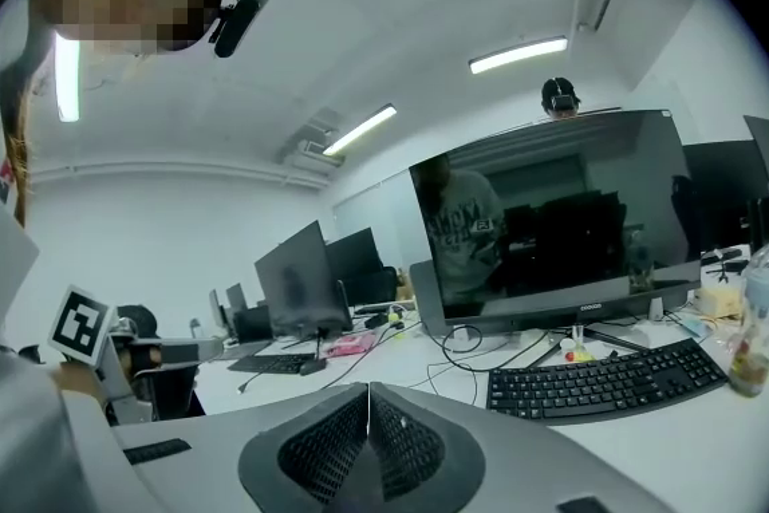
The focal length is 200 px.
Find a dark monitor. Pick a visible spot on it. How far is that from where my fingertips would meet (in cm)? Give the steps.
Where the fingertips would meet: at (355, 383), depth ≈ 10.7 cm
Dark monitor: at (303, 294), depth ≈ 76.6 cm
Ahead = object depth - fingertip depth = 76.6 - 10.7 = 65.9 cm
Right of the fingertips ≈ -24.6 cm
Down from the fingertips ≈ -2.9 cm
Total distance = sqrt(ahead^2 + right^2 + down^2) = sqrt(65.9^2 + (-24.6)^2 + (-2.9)^2) = 70.4 cm
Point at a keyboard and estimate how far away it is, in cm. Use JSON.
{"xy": [261, 363], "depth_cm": 73.1}
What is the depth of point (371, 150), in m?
2.997
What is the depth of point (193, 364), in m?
0.168
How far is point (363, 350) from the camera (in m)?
0.653
